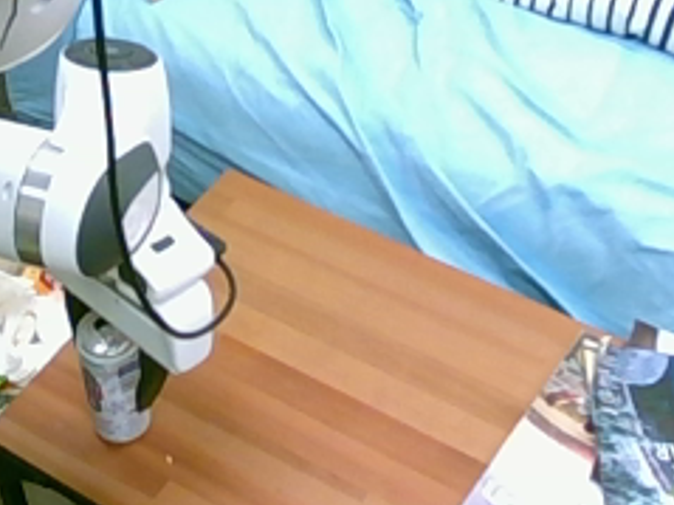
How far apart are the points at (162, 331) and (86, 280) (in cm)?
9.7
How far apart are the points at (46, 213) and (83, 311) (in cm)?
27.3
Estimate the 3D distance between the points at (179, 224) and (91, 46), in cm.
16.1
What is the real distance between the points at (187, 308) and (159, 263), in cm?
4.5
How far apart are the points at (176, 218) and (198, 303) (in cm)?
6.9
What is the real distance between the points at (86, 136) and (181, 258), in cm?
14.7
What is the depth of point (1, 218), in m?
0.754
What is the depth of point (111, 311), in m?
0.941
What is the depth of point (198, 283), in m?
0.881
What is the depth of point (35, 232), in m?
0.751
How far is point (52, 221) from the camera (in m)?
0.744
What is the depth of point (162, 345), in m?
0.901
